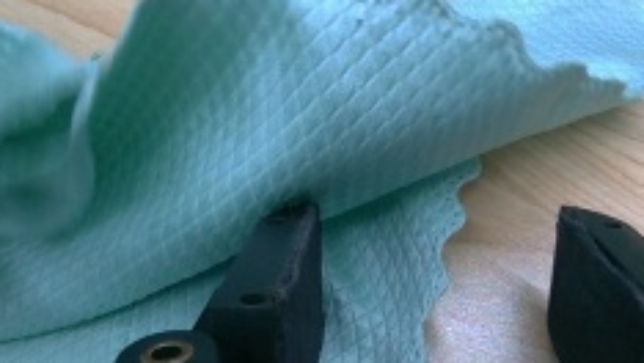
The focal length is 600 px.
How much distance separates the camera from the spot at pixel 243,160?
I'd estimate 9.5 cm.
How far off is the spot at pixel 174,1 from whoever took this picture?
9.1 cm, roughly.
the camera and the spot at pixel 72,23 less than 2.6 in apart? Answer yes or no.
no
